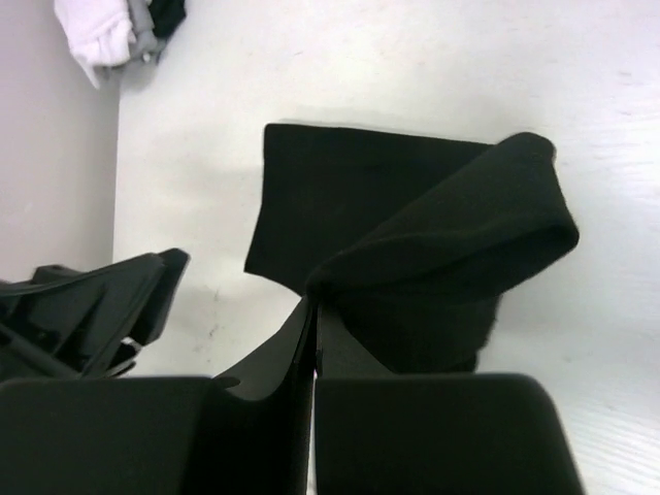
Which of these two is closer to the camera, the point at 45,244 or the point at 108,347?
the point at 108,347

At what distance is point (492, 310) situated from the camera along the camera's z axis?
0.278m

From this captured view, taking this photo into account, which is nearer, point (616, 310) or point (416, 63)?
point (616, 310)

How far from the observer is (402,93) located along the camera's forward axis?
0.330 metres

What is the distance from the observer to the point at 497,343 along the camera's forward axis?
28.4 cm

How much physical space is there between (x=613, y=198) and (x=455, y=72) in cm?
14.2

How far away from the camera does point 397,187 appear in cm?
32.8

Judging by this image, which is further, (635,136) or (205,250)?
(205,250)

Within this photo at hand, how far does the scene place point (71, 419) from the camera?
0.032m

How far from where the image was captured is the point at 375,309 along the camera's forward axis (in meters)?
0.161

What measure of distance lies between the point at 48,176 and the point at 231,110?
373mm

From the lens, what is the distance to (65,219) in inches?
25.85

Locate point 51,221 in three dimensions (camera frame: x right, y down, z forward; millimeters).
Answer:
(-448, -48, 640)

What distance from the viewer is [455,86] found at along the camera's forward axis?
30.3 cm

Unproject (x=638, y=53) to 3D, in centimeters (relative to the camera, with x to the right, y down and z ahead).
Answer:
(18.0, -11.6, 23.5)

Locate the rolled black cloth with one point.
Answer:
(454,237)

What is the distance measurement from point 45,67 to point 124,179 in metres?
0.207
